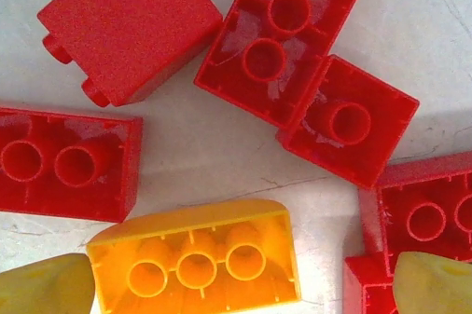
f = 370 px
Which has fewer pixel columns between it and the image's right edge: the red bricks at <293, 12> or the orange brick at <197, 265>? the red bricks
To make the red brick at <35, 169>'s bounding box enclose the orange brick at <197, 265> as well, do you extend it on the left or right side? right
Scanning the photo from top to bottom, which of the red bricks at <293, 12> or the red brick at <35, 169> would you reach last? the red brick
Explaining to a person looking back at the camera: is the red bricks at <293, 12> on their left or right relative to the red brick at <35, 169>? left
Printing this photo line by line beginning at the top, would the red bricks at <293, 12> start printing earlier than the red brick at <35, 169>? yes
